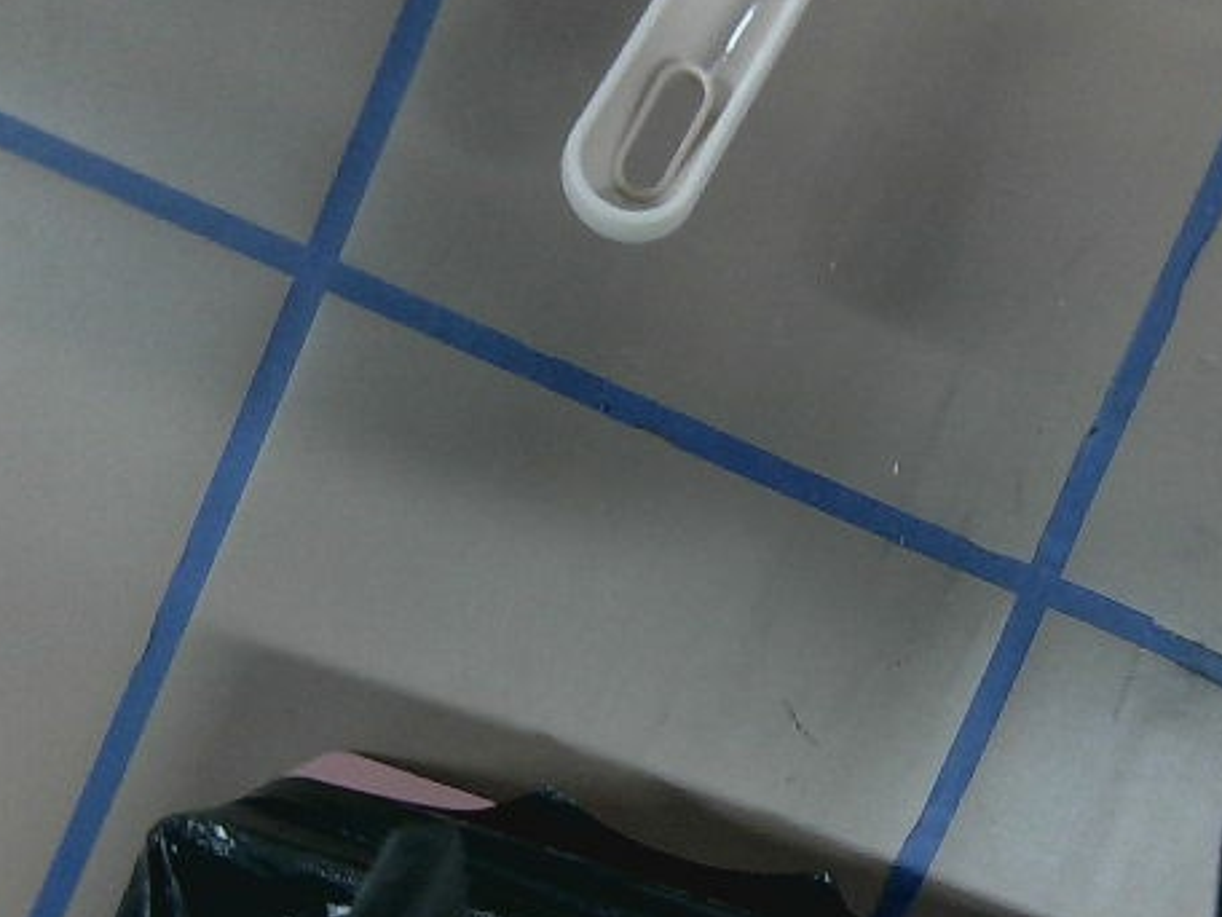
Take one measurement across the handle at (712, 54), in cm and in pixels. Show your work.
Actual size ≈ 3.2 cm
Edge pixels: (644, 17), (761, 82)
Apparent size = √((761 - 644)² + (82 - 17)²) = 134 px
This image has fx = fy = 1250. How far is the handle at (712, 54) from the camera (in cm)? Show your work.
Depth = focal length · actual size / apparent size = 1250 · 3.2 / 134 = 29.9 cm
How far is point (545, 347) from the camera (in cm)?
37.9
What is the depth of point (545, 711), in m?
0.390
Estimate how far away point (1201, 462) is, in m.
0.392
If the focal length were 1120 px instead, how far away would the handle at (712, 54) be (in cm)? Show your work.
Depth = focal length · actual size / apparent size = 1120 · 3.2 / 134 = 26.7 cm
